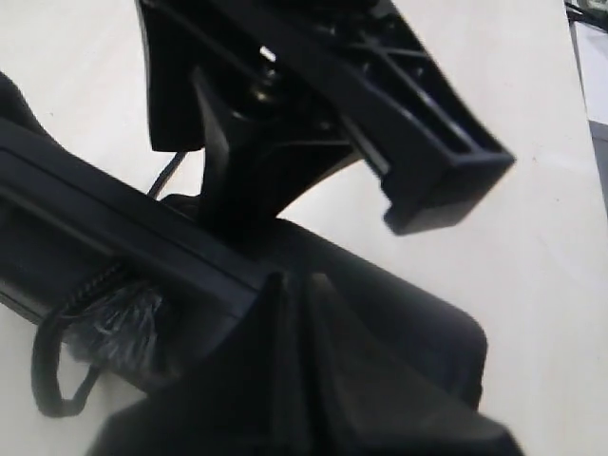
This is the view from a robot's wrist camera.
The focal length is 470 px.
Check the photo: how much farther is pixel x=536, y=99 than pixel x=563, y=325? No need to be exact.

approximately 13 centimetres

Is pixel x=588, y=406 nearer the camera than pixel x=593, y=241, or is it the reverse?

pixel x=588, y=406

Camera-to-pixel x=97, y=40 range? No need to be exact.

approximately 48 centimetres

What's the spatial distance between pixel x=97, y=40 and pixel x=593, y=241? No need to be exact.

approximately 50 centimetres

